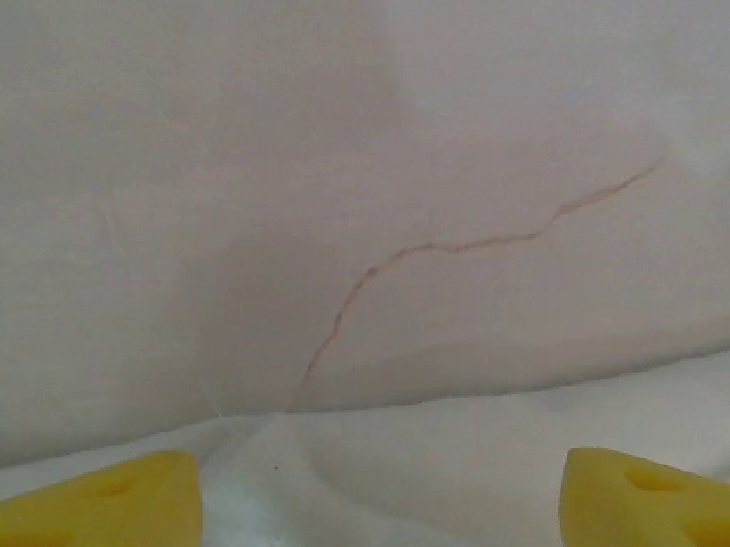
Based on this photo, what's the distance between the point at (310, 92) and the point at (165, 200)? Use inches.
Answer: About 1.4 in, straight-line.
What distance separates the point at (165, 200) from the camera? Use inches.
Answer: Roughly 5.3 in.
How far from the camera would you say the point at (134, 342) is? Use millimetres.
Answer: Roughly 133 mm from the viewpoint.
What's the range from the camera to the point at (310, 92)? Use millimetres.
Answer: Looks like 139 mm.
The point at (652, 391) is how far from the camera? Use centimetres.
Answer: Depth: 14.8 cm.
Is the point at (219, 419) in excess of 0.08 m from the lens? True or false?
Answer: true
